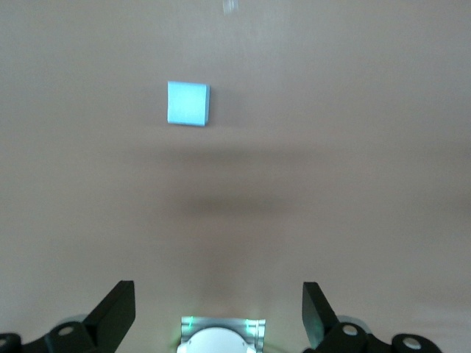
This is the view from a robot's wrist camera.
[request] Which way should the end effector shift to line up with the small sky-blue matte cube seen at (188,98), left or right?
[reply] Left
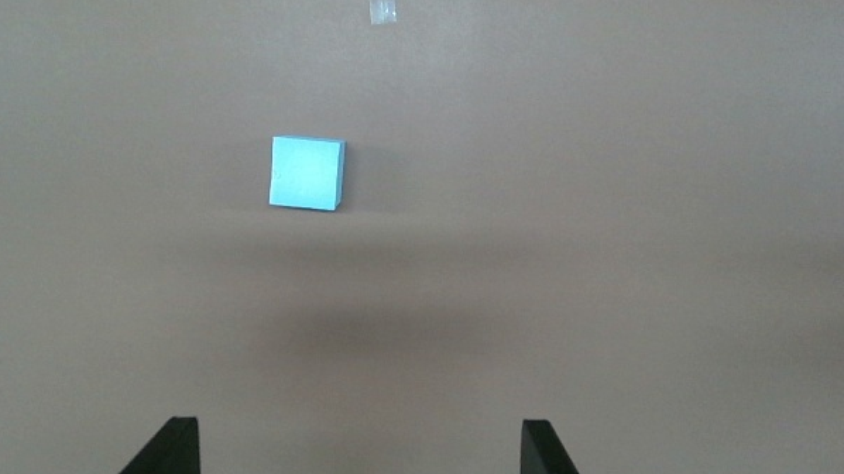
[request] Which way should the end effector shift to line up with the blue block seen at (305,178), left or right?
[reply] Left
